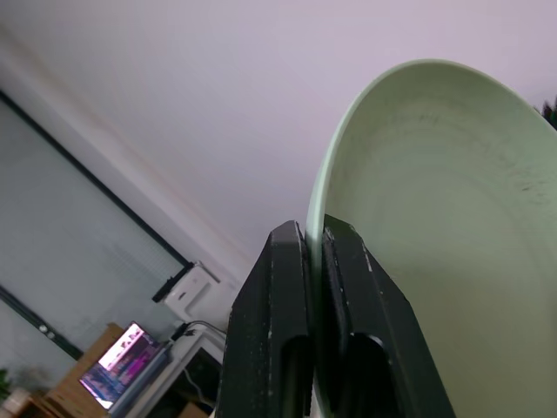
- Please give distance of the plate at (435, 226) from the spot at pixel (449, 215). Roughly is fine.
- Just about 13 mm.
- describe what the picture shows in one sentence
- A black gripper pinches the rim of a pale green plate in a tilted view of a room, with a white wall behind and a lit screen at the lower left.
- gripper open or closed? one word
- Closed
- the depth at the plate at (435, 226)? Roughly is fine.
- The depth is 145 mm.
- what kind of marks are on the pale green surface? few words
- faint smudges and scuffs
